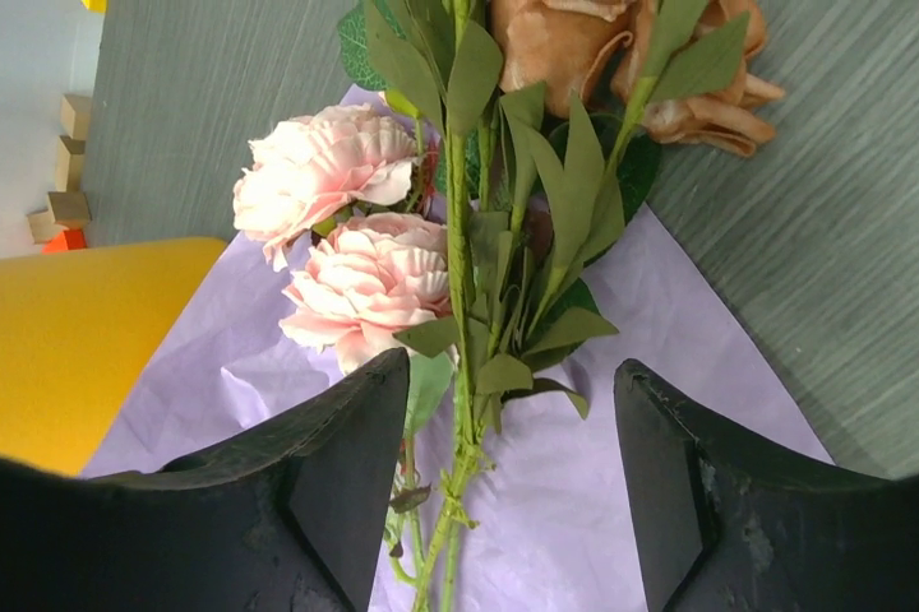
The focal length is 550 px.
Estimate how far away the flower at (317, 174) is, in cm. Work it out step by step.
Physical span ≈ 7.4 cm
Endpoints: (234, 223), (401, 126)
Span in the image = √((401 - 234)² + (223 - 126)²) = 193 px
Depth = focal length × physical span / span in the image = 550 × 7.4 / 193 = 21.1 cm
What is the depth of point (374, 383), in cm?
12.0
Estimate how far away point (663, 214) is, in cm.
18.2
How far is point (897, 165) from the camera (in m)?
0.143
